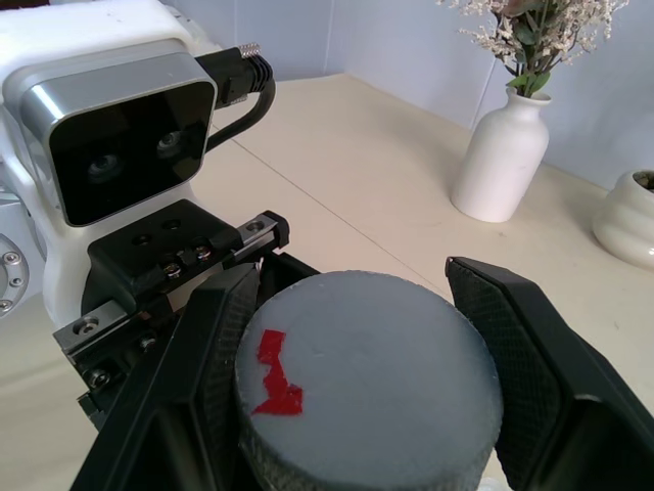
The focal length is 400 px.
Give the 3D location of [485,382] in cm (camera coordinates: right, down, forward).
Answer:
(2.8, 2.4, 7.0)

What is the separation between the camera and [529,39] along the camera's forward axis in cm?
34.6

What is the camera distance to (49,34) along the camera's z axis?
0.081 meters

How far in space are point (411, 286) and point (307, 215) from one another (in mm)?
335

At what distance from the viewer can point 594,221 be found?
0.457 m

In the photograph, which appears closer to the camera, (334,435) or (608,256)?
(334,435)

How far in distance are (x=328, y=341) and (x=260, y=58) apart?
0.097 metres

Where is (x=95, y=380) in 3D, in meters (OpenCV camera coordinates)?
(-0.061, 0.037, 0.107)

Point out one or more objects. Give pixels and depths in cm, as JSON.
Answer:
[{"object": "lid", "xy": [374, 393], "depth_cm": 6.7}]

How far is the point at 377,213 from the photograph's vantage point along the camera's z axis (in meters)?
0.439

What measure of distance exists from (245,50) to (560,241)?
42.9 cm

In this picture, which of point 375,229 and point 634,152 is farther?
point 634,152

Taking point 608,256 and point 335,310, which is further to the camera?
point 608,256

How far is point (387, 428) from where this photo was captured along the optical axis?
6.3cm

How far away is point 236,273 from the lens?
97 millimetres

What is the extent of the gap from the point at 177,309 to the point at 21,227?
2.86 inches

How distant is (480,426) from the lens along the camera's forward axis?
0.212 ft

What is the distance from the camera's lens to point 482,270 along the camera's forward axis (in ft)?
0.283
